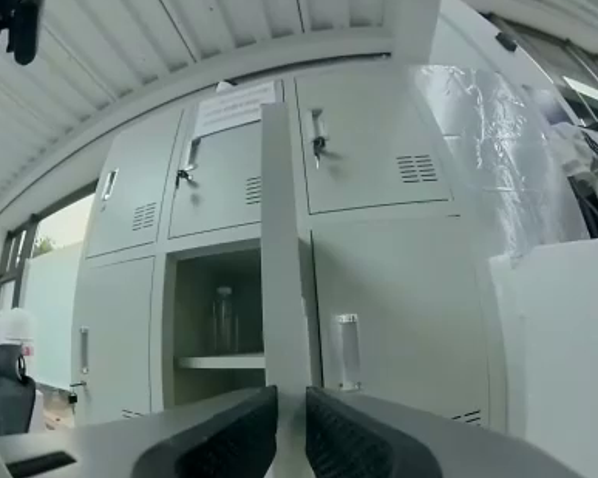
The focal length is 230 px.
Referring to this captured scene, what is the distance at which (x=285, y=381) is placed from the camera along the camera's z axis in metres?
0.100

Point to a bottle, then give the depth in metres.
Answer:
(220,320), 0.588 metres

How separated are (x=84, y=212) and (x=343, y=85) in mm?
2503

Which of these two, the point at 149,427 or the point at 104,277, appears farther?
the point at 104,277

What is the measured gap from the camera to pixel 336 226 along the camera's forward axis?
38.7 cm

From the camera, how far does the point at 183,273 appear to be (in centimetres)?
47.6

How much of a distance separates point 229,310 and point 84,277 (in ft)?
1.315

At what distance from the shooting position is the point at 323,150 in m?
0.459

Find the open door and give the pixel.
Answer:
(282, 274)

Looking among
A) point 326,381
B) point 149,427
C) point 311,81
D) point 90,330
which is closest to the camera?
point 149,427

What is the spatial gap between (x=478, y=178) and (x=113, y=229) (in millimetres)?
824

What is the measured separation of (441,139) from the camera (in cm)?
43.2

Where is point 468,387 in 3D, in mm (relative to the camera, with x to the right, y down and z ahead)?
(253, 207, 255)

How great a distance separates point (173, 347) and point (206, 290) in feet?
0.650

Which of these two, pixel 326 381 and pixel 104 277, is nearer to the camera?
pixel 326 381

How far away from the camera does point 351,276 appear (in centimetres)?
35.0

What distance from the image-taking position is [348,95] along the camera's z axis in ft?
1.697

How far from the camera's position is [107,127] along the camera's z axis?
146.8cm

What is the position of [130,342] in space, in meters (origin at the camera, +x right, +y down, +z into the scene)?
(-0.341, 0.198, 0.376)
